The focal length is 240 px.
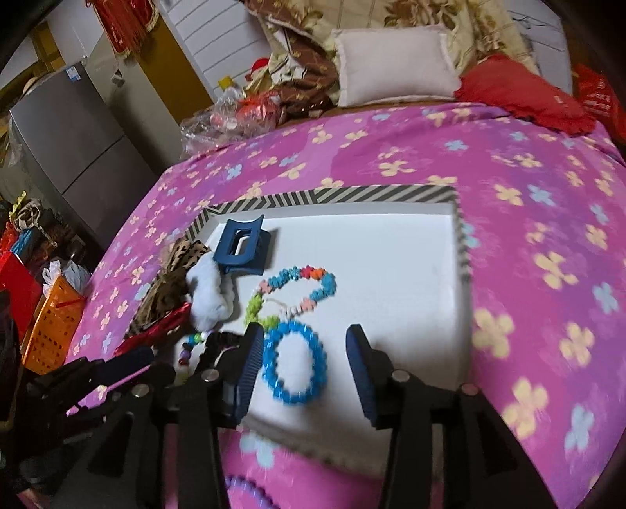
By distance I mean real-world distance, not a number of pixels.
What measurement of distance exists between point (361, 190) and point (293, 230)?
9.0 cm

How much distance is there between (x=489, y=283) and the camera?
5.87 inches

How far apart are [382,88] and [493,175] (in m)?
0.539

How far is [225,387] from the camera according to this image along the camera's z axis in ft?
0.243

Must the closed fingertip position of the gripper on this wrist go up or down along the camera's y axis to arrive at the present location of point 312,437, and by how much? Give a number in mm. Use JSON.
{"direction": "down", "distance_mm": 80}

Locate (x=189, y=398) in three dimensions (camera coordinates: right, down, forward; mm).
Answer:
(-37, 43, 64)

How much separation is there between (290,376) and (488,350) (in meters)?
0.149

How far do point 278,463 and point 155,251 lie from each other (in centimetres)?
43.1

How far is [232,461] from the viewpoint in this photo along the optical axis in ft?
0.451

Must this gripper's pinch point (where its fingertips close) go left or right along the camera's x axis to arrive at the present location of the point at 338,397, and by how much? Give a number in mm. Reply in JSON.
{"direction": "right", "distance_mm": 24}

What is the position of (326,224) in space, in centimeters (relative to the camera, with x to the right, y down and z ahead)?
(2.7, -4.7, 25.6)

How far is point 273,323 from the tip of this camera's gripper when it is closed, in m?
0.072

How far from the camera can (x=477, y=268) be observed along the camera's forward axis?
6.34 inches

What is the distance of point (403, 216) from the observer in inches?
8.70

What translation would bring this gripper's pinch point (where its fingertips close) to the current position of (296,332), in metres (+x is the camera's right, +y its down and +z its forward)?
(-0.005, 0.015, 0.060)

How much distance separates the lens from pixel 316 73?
2.004 feet

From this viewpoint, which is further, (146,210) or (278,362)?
(146,210)

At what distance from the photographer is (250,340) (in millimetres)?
103

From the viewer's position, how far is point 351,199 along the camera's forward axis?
23.7 centimetres

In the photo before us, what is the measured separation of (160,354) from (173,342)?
0.079ft

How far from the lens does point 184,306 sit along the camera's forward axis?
20.5 centimetres

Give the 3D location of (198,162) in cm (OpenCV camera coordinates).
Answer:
(-34.8, -35.5, 69.6)

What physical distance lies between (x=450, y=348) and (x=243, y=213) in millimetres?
284

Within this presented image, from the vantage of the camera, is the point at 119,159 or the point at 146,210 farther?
the point at 119,159

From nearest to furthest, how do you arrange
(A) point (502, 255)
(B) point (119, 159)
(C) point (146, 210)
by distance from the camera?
(A) point (502, 255)
(C) point (146, 210)
(B) point (119, 159)

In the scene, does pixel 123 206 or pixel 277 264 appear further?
pixel 123 206

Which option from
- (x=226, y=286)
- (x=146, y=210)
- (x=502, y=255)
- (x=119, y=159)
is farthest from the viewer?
(x=119, y=159)
